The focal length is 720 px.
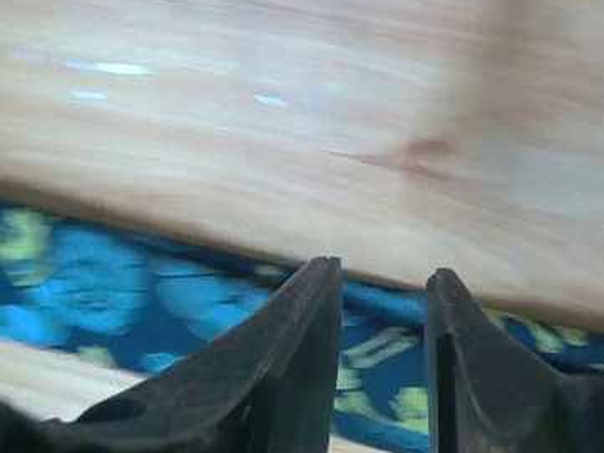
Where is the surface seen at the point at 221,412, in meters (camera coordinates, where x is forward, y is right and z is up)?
(0.074, -0.008, -0.018)

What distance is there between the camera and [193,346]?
21.4 centimetres

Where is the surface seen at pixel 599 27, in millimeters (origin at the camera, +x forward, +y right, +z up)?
(143, 63, 42)

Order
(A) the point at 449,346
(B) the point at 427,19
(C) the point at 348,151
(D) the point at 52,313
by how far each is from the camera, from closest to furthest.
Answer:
(A) the point at 449,346, (B) the point at 427,19, (C) the point at 348,151, (D) the point at 52,313

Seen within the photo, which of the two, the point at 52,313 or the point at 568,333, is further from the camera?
the point at 52,313

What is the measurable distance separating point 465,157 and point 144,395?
107mm

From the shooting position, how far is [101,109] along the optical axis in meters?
0.192

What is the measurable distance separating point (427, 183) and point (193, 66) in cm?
6.3

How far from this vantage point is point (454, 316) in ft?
0.350

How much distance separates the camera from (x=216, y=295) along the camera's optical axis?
8.07 inches

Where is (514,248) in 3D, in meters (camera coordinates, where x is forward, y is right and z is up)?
(0.176, 0.054, -0.006)

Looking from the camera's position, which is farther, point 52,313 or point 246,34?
point 52,313

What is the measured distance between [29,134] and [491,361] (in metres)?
0.154

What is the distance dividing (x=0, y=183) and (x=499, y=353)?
0.548ft

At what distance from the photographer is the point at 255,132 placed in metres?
0.181

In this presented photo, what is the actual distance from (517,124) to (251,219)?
75 millimetres

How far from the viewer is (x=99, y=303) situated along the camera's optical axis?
0.217 m

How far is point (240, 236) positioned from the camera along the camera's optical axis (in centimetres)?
19.9

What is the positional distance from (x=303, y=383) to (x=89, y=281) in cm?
12.1

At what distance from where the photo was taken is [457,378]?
0.085 meters

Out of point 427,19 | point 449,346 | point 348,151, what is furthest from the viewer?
point 348,151

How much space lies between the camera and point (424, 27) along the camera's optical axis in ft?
0.508
